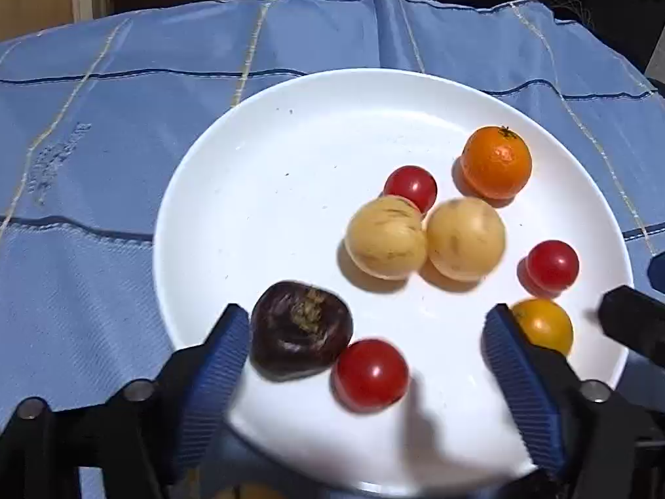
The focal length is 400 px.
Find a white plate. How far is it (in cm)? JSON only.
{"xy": [267, 183], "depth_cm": 23.0}
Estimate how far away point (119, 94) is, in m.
0.276
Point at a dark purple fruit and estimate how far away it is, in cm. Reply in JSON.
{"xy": [299, 338], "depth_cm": 15.4}
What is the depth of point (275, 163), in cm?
23.8
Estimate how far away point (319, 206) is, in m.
0.228
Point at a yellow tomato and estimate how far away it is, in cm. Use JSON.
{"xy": [544, 327], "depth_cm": 15.9}
